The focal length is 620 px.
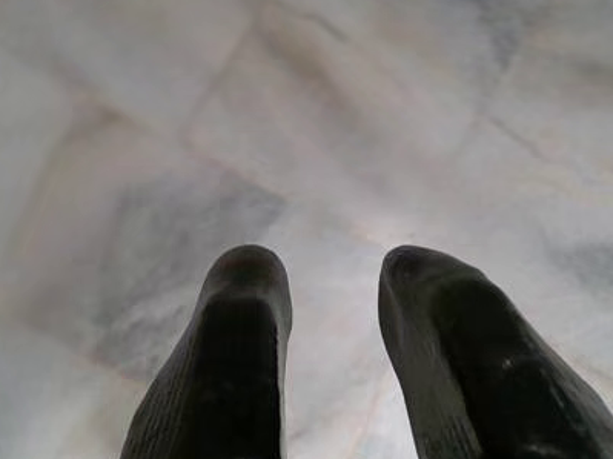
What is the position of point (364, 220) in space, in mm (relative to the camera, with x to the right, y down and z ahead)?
(63, -10, 681)

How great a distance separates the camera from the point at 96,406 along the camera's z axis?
2.084ft

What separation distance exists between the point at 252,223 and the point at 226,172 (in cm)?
6.4

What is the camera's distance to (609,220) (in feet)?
2.335

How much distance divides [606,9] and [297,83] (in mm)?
396

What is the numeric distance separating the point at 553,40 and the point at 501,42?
0.066 meters

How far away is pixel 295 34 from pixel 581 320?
0.449 metres

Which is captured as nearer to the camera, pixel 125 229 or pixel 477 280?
pixel 477 280

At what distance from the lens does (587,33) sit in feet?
2.491

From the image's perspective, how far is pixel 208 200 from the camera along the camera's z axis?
67.5 centimetres

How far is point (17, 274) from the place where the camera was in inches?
25.49

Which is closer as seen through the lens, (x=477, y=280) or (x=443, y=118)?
(x=477, y=280)

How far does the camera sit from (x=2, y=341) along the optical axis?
636 mm

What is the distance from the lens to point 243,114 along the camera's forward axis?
0.692 m

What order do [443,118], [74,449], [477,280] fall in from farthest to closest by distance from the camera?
[443,118]
[74,449]
[477,280]

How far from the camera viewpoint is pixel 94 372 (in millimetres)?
640

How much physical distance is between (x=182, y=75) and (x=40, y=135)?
17.2 cm

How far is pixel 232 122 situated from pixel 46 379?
1.119ft

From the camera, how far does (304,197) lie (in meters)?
0.681

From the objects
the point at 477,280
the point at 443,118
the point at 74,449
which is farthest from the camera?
the point at 443,118

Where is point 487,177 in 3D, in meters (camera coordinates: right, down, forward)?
(0.201, -0.058, 0.702)

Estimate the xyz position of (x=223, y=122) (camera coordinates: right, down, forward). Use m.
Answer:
(-0.093, -0.120, 0.689)
